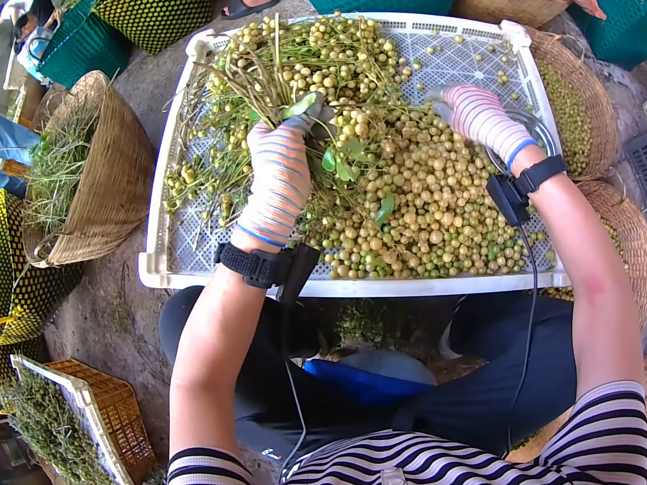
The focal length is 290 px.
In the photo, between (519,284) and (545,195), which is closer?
(545,195)

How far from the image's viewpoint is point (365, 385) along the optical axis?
508mm

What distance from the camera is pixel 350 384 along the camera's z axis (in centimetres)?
51.2

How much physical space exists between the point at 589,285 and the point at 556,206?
9.5 cm

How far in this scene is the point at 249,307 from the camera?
0.272 meters

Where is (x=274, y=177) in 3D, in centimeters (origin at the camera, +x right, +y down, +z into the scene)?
(-4.6, -5.8, 25.4)

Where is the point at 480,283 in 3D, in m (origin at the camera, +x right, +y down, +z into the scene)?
(0.244, 0.067, 0.400)

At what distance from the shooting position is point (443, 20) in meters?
0.465

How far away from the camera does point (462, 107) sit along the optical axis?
0.303 meters

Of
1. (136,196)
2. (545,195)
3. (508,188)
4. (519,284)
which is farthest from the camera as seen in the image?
(136,196)

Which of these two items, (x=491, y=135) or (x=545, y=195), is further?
(x=491, y=135)

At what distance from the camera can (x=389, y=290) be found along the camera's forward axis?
1.382 ft

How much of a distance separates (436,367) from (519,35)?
898 mm

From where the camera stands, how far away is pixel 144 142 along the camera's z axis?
756 mm

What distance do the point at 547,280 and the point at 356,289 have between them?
1.101ft

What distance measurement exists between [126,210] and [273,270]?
2.250 ft

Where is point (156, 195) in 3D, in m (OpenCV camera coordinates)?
(-0.342, -0.092, 0.506)

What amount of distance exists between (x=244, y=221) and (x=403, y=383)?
442 millimetres

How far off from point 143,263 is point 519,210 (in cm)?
61.0

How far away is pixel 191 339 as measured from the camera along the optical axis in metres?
0.249

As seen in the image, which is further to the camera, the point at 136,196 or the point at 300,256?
the point at 136,196

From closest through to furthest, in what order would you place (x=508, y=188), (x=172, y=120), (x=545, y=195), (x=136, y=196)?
1. (x=545, y=195)
2. (x=508, y=188)
3. (x=172, y=120)
4. (x=136, y=196)

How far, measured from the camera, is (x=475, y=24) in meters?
0.453
